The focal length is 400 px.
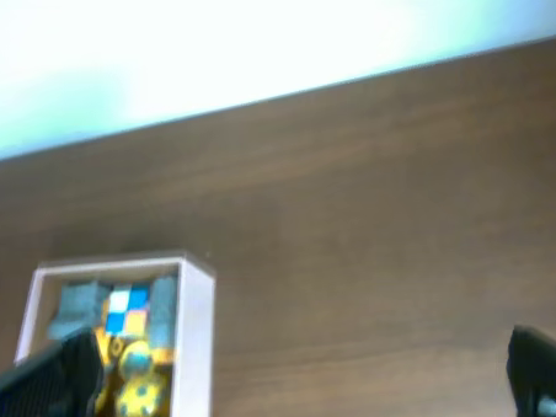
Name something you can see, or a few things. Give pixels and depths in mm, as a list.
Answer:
- container (197, 342): 463 mm

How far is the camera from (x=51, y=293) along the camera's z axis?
491mm

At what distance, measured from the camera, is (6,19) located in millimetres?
471

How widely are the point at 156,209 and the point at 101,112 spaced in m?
0.183

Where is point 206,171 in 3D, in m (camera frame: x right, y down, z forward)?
(-0.109, -0.056, 0.612)

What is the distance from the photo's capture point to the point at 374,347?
46.9cm

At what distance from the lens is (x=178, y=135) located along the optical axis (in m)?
0.648

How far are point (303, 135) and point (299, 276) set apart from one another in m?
0.215

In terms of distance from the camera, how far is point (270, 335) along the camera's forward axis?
0.498 meters

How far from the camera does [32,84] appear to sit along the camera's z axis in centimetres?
56.5

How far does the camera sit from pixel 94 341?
3.63 inches

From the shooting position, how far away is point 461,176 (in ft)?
1.738

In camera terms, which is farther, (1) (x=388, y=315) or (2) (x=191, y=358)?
(1) (x=388, y=315)

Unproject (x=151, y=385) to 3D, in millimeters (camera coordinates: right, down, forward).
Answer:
(-137, 193, 441)

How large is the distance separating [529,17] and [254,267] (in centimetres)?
53.1

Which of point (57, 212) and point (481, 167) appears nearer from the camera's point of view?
point (481, 167)

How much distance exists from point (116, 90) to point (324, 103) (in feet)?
1.022
